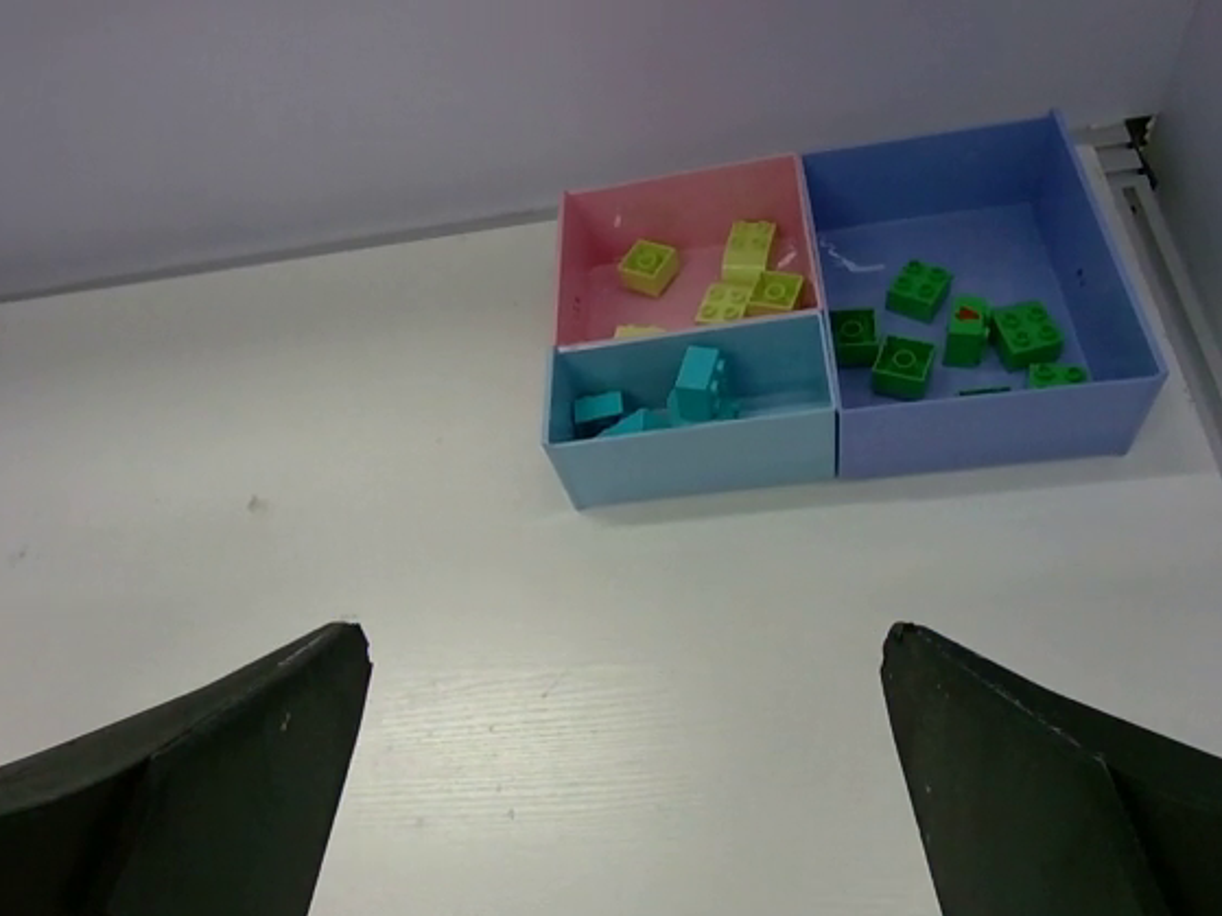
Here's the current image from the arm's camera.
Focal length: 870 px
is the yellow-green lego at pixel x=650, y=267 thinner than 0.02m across No.
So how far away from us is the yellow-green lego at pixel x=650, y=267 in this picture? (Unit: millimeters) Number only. 629
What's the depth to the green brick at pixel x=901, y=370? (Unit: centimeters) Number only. 53.0
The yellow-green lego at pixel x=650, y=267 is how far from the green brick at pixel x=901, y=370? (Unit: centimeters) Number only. 20.3
